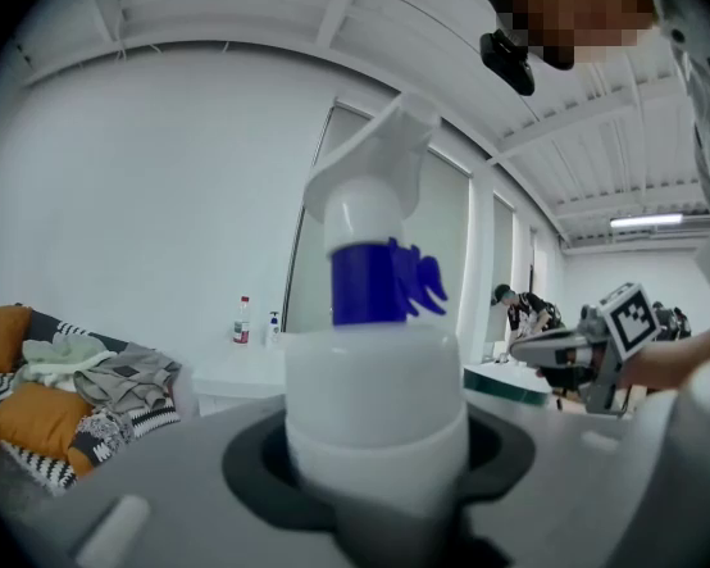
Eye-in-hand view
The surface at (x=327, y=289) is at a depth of 1.2 meters.
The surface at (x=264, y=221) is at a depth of 0.9 meters.
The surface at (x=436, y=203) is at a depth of 1.6 meters.
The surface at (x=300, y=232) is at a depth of 1.2 meters.
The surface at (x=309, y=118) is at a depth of 1.0 meters.
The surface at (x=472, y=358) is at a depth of 1.5 meters.
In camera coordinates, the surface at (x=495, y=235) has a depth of 1.9 meters.
